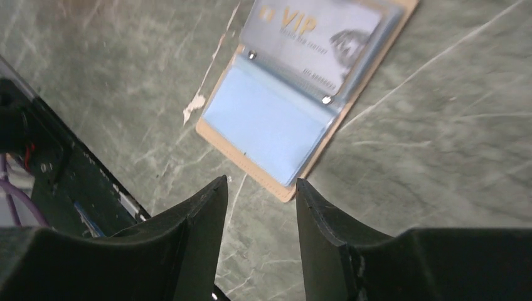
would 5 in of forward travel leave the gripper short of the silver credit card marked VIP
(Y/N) N
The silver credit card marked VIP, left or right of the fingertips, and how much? right 1.3 in
